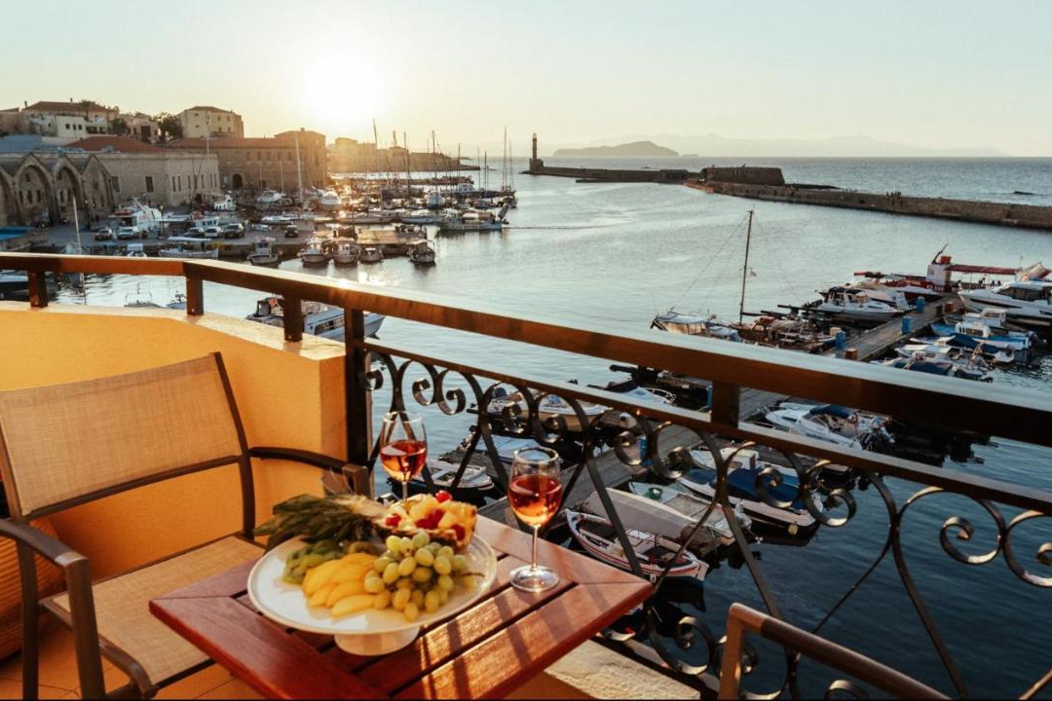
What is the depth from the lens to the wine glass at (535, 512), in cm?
156.5
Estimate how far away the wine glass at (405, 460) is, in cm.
184.4
